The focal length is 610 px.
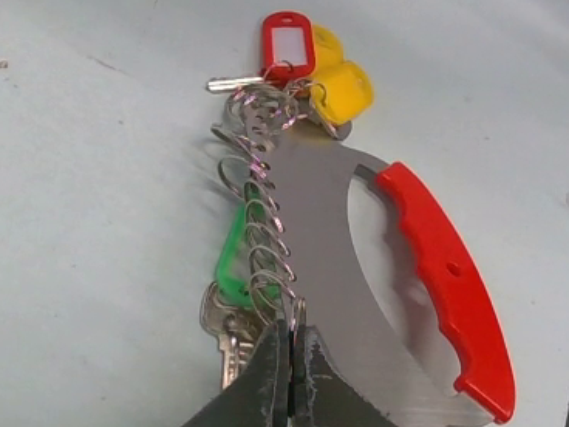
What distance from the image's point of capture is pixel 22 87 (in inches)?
8.85

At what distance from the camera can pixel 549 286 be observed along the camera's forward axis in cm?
25.7

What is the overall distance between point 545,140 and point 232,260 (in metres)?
0.19

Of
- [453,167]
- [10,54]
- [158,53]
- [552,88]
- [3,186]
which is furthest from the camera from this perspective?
[552,88]

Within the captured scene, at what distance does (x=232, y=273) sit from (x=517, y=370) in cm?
11.7

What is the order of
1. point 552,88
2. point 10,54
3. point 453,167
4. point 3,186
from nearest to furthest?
point 3,186 → point 10,54 → point 453,167 → point 552,88

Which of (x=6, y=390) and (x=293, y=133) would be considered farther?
(x=293, y=133)

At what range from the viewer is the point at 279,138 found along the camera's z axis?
0.24 meters

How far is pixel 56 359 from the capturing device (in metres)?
0.17

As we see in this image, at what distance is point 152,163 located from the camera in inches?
8.84

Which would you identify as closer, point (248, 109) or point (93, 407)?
point (93, 407)

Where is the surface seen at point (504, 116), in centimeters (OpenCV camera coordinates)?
(11.3, -4.9, 31.1)

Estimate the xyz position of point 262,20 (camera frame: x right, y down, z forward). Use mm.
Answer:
(-10, -89, 288)

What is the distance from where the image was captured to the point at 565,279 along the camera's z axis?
0.26 m

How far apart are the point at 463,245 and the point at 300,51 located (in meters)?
0.11

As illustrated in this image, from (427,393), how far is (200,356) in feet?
0.26

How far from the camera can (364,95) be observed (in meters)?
0.27

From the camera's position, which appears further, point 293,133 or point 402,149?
point 402,149

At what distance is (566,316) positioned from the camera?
252 millimetres

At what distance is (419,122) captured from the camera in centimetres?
28.7

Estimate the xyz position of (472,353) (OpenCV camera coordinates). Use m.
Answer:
(0.065, 0.048, 0.203)

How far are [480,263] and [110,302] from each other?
0.15 meters

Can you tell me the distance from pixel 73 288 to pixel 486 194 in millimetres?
183
